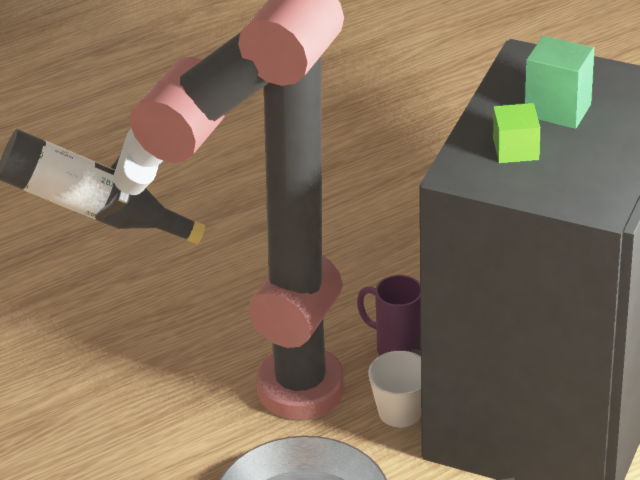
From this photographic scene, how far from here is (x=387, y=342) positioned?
310.6 cm

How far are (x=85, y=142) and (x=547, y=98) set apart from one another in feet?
3.521

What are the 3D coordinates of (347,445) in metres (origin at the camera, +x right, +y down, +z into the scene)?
(0.038, 0.283, 2.942)

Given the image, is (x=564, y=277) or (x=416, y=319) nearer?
(x=564, y=277)

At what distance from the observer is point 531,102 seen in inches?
108.12

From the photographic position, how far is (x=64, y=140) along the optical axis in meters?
3.566

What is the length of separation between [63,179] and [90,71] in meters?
0.773

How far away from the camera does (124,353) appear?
3165mm

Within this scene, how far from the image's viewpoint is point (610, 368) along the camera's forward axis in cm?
272.7

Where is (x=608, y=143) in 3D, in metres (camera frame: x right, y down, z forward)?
(0.367, -0.123, 2.717)

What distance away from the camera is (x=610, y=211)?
8.576 ft

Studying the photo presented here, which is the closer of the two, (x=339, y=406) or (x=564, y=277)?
(x=564, y=277)

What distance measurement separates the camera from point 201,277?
129.49 inches

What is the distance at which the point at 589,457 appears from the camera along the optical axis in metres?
2.843

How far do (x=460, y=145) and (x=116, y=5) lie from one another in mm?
1302

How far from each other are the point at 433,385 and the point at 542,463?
182 mm

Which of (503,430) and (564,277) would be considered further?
(503,430)
